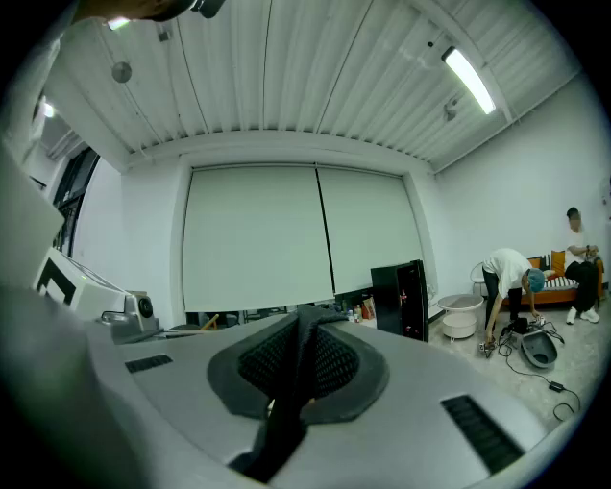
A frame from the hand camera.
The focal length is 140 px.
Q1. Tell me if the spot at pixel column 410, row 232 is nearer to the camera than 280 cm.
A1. Yes

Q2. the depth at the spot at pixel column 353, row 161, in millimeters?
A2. 1928 mm

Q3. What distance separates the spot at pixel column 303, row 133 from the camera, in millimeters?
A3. 1658 mm

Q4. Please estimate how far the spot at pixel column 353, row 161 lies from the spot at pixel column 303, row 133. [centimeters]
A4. 82.8 cm

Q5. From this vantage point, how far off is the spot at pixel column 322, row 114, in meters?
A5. 1.383 m

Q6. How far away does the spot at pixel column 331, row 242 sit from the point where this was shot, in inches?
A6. 68.5 in

